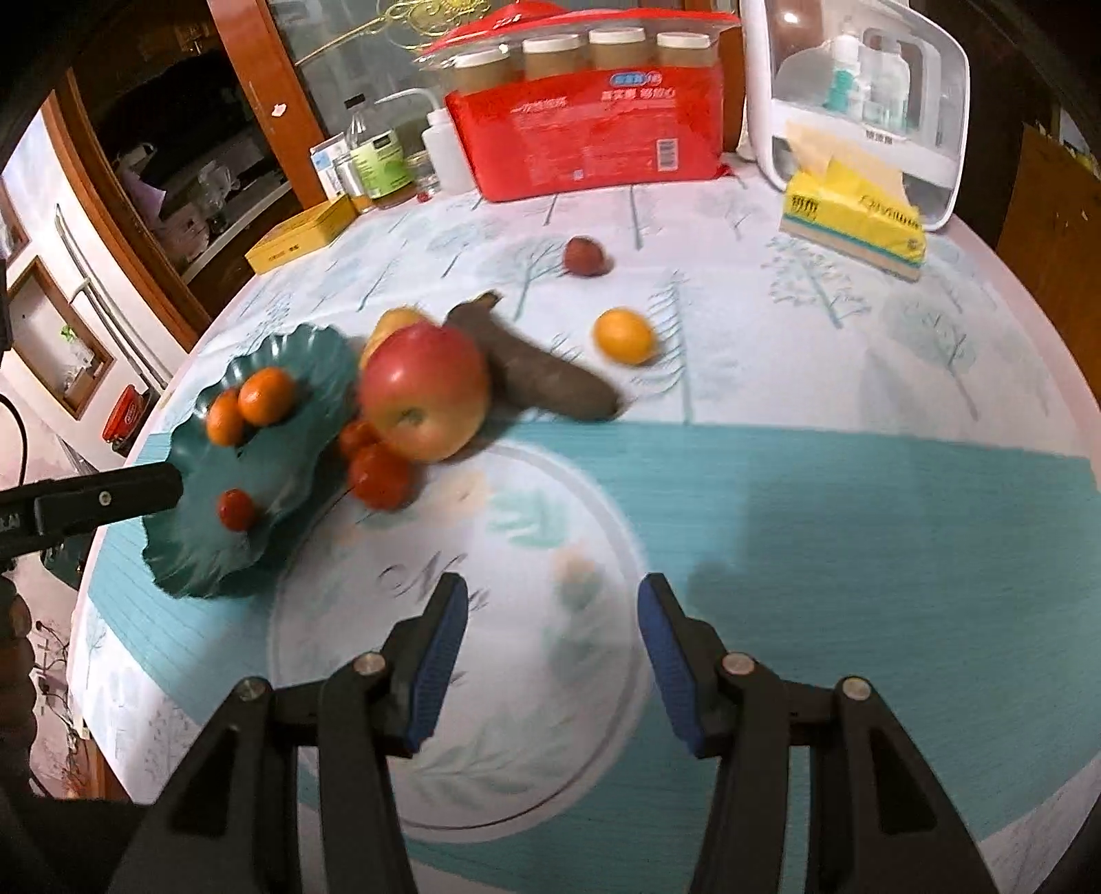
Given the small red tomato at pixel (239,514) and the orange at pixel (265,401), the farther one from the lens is the orange.
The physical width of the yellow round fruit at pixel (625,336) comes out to 4 cm.
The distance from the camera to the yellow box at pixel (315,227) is 46 cm.
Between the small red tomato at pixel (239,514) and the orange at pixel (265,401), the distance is 8 cm.
